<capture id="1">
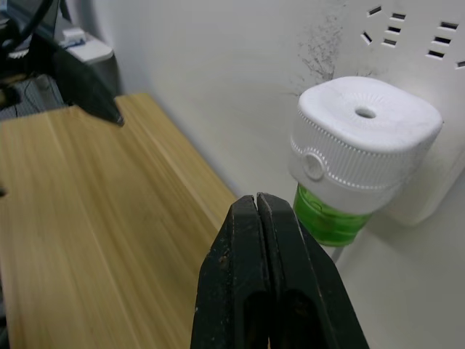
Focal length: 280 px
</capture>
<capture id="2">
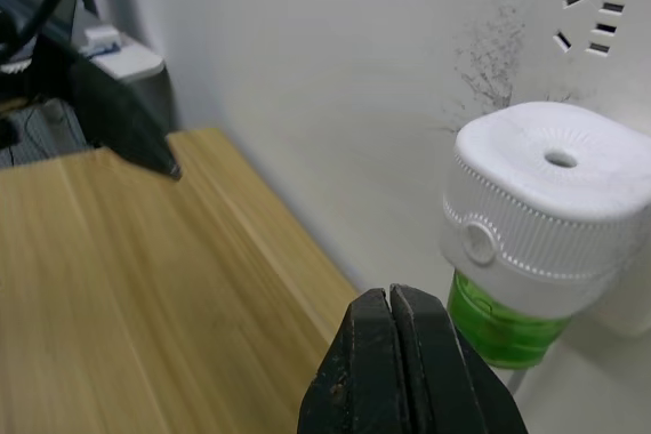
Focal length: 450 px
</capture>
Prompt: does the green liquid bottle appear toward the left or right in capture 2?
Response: right

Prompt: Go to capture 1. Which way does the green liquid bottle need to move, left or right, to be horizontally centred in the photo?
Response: left

